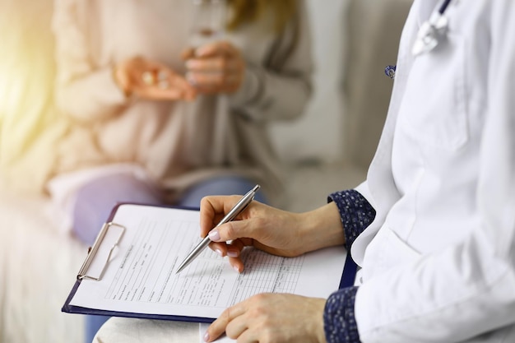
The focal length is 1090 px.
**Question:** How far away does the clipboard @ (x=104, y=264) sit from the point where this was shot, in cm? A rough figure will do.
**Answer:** 115 cm

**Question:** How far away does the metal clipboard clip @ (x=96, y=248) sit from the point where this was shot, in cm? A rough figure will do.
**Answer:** 117 cm

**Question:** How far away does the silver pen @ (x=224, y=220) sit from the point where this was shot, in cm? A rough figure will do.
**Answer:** 115 cm

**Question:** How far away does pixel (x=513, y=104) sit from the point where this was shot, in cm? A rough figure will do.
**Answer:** 90 cm

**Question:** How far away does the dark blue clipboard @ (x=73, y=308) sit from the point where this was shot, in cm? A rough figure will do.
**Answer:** 109 cm

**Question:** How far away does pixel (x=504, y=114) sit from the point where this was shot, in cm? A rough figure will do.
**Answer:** 90 cm

